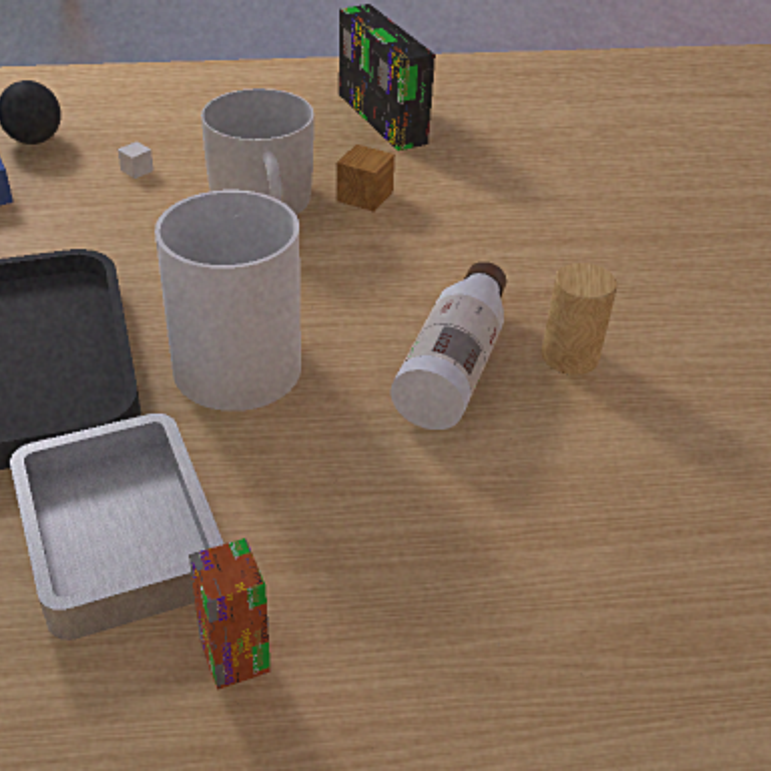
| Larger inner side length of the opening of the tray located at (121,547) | 112mm |
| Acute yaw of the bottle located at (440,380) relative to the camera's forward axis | 17 degrees |
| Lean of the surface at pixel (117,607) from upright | 0 degrees |
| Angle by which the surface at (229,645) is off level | 90 degrees |
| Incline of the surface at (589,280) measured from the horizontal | 0 degrees |
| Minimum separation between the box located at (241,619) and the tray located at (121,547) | 25mm |
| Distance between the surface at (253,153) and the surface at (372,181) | 105mm |
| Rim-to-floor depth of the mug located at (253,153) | 72mm |
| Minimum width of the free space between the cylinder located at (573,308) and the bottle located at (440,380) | 29mm |
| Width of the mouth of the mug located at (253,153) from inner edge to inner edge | 88mm |
